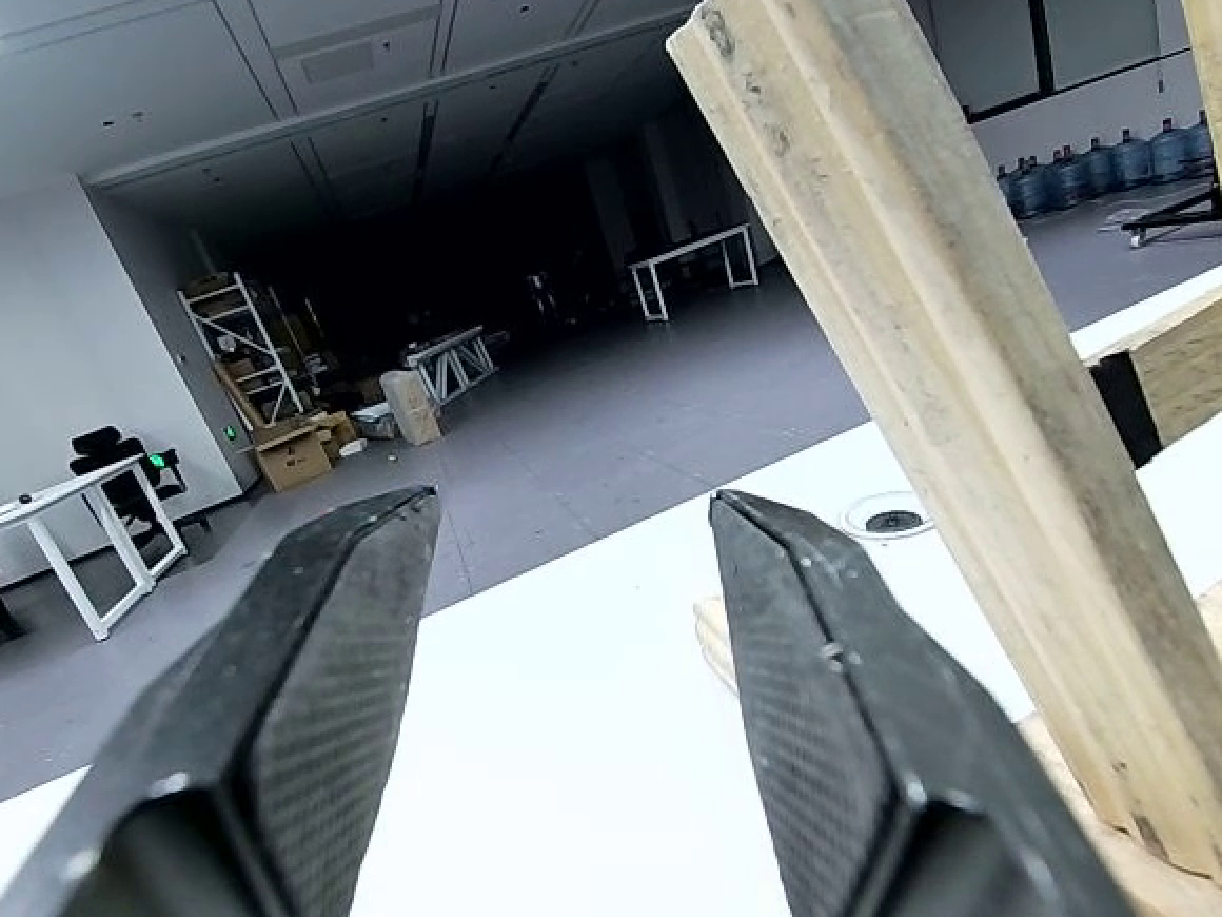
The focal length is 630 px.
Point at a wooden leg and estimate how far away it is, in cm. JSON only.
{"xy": [807, 64], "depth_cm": 11.3}
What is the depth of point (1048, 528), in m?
0.129
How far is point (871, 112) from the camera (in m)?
0.110
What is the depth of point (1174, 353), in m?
0.138
